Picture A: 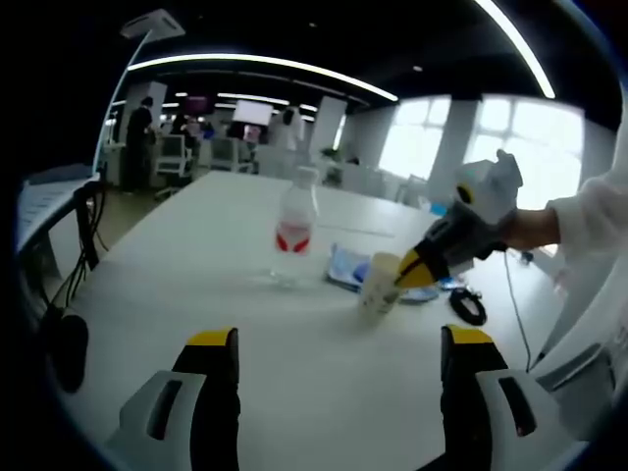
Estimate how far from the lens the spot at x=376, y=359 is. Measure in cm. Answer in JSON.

{"estimate_cm": 22.6}

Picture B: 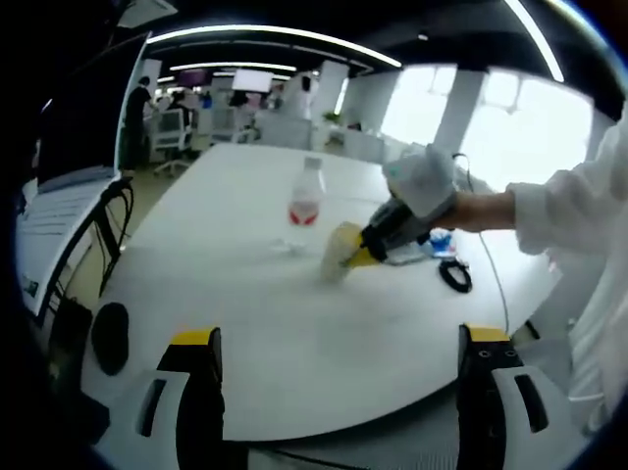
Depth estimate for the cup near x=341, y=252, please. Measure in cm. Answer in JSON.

{"estimate_cm": 30.7}

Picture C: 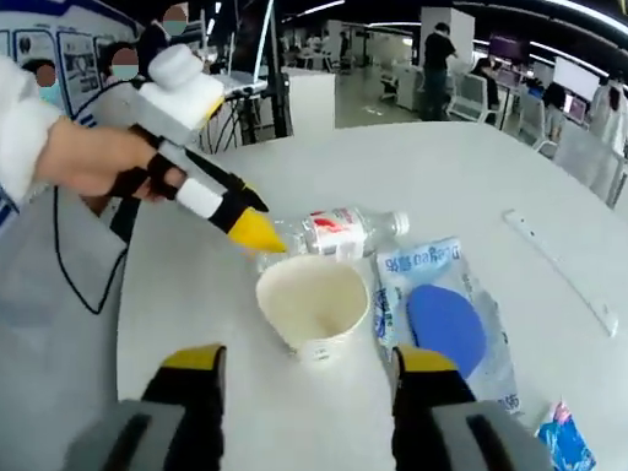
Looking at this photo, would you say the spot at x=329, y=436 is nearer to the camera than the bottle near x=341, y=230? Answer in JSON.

{"estimate": true}

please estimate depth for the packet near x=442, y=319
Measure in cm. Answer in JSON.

{"estimate_cm": 21.3}

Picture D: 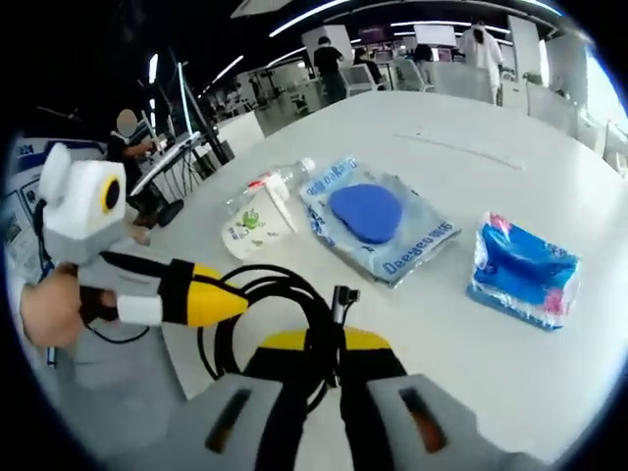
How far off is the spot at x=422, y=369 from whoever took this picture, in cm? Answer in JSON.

{"estimate_cm": 12.3}

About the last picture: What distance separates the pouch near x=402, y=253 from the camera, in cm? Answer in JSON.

{"estimate_cm": 18.9}

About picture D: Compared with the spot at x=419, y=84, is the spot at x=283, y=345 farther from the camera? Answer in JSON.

{"estimate": false}

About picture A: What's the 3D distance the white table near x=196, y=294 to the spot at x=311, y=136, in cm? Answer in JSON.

{"estimate_cm": 568.0}

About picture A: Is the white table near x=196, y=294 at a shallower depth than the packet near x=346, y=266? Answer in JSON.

{"estimate": true}

